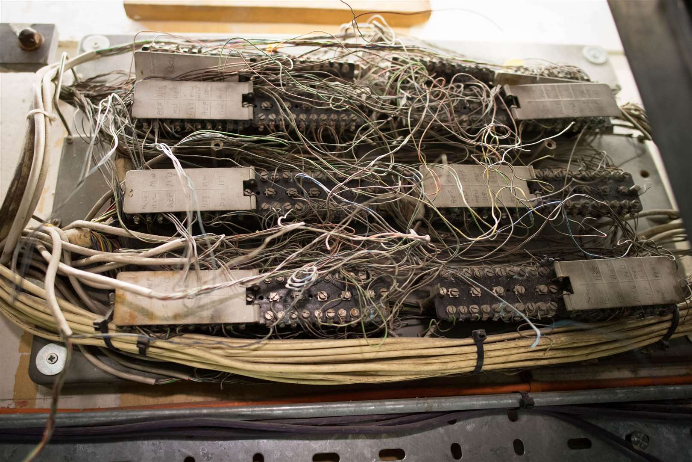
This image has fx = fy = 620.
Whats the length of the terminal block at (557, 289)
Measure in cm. 16.8 cm
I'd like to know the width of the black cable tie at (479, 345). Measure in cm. 0.4 cm
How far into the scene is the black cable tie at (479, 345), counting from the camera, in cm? 39.9 cm
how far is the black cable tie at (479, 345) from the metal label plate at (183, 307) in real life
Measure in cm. 18.8 cm
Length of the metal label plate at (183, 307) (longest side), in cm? 8.7 cm
